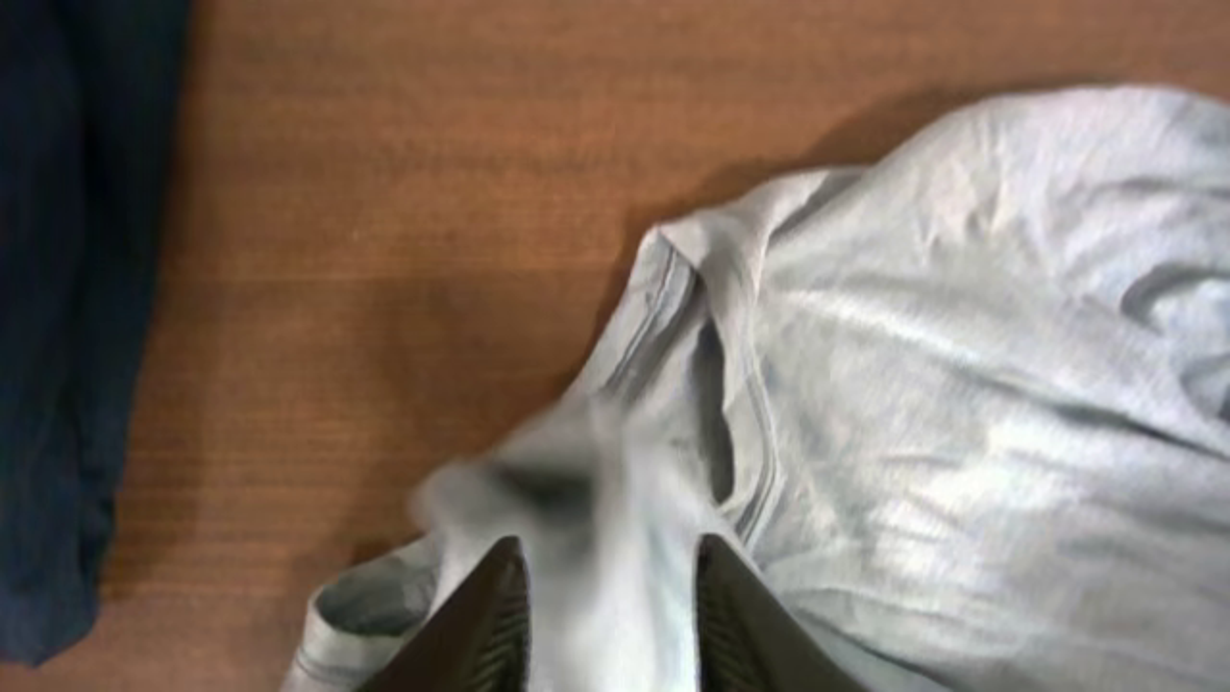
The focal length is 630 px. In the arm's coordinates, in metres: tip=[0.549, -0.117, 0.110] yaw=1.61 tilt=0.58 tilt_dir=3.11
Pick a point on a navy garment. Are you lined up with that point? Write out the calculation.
Navy garment: pixel (91, 50)
Going straight down, the gripper lands at: (597, 493)
Offset right in the picture ~ -0.161 m
Offset up in the picture ~ 0.136 m
Picture right, in the arm's axes = (cos(yaw), sin(yaw)) = (cos(1.61), sin(1.61)) = (-0.039, 0.999)
Picture up, in the arm's axes = (-sin(yaw), cos(yaw)) = (-0.999, -0.039)
Move = offset right * picture right + offset up * picture up = -0.161 * (-0.039, 0.999) + 0.136 * (-0.999, -0.039) = (-0.130, -0.166) m
New position = tip + move = (0.549, -0.117) + (-0.130, -0.166) = (0.419, -0.283) m
Length of the move = sqrt((-0.130)**2 + (-0.166)**2) = 0.211 m
Lined up (within 0.02 m)? 0.211 >= 0.02, so no
